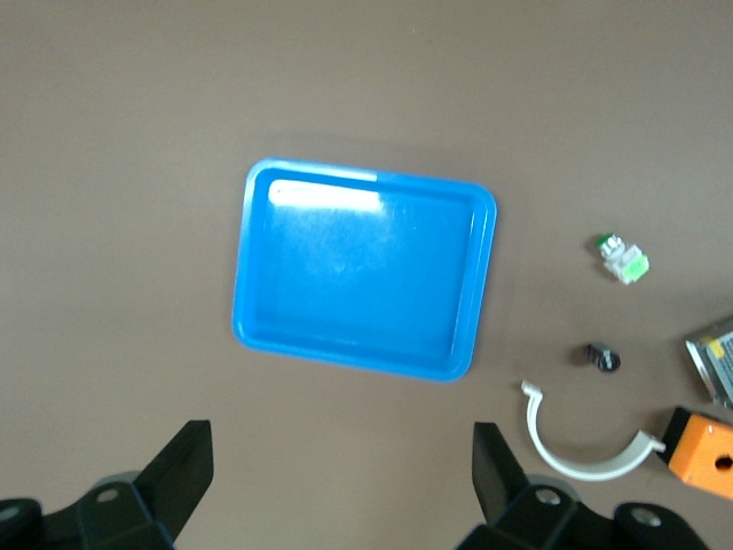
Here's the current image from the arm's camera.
Prompt: What is the depth value of the point at (572, 104), in centimeters?
Response: 56.1 centimeters

Prompt: Please report the distance between the lens and the point at (657, 125). Give it in centimeters.
Response: 55.3 centimeters

Prompt: Q: distance between the point at (298, 334) and the point at (140, 148), in centimeters?
Response: 34.8 centimeters

Prompt: From where this photo was taken, how far away is the point at (354, 230), in centimeters?
Response: 61.1 centimeters

Prompt: Distance, the point at (572, 104) to the point at (677, 166), in centimeters?
Response: 15.4 centimeters

Prompt: What depth does the camera see the point at (298, 334) at, in centimeters?
Response: 63.8 centimeters

Prompt: From this vantage point, how far off is the point at (170, 382), in centimeters?
Response: 67.0 centimeters

